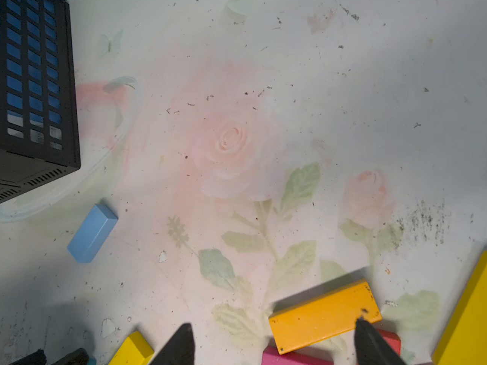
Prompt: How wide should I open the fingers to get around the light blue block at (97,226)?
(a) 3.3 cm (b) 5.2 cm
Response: (a) 3.3 cm

